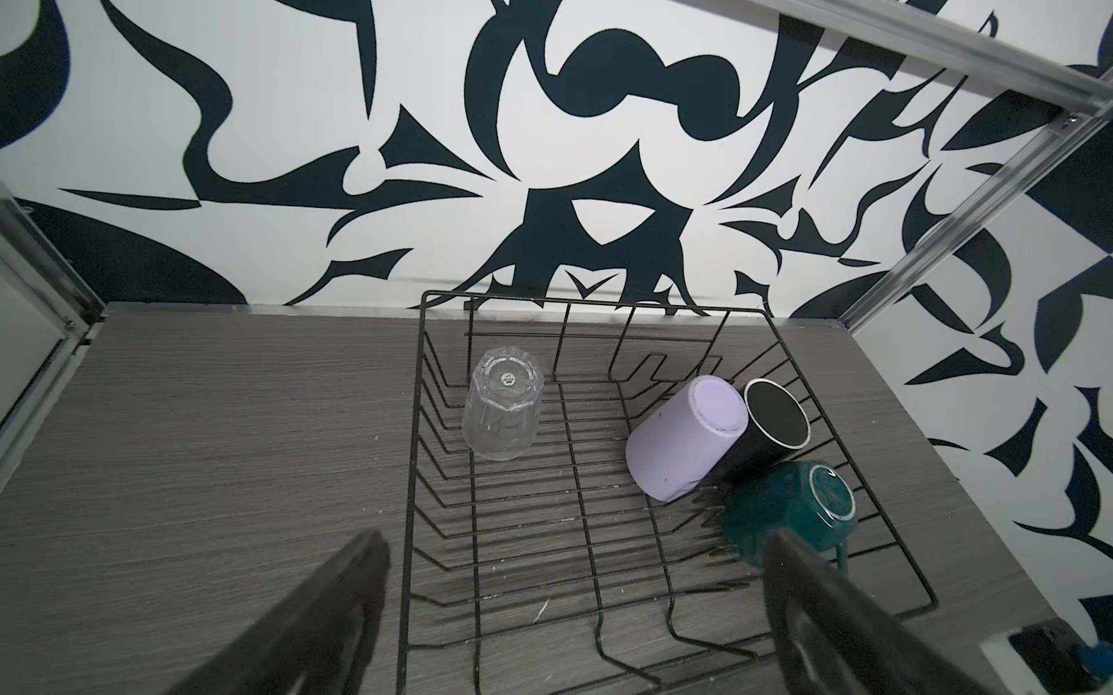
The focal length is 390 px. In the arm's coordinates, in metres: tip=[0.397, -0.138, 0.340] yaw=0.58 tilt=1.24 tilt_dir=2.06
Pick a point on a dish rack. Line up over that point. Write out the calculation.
Dish rack: at (574, 587)
Going straight down, the gripper lands at: (469, 672)
Gap right in the image ~ 0.089 m
Gap up in the image ~ 0.061 m
Image right, in the arm's axes = (cos(yaw), sin(yaw)) = (cos(0.58), sin(0.58)) = (0.836, 0.548)
Image up, in the arm's axes = (-sin(yaw), cos(yaw)) = (-0.548, 0.836)
Move = gap right * image right + gap up * image up = 0.089 * (0.836, 0.548) + 0.061 * (-0.548, 0.836) = (0.041, 0.100) m
New position = tip + move = (0.397, -0.138) + (0.041, 0.100) = (0.438, -0.038) m
Length of the move = sqrt(0.041**2 + 0.100**2) = 0.108 m
Lined up before moving (within 0.02 m)? 0.108 >= 0.02, so no
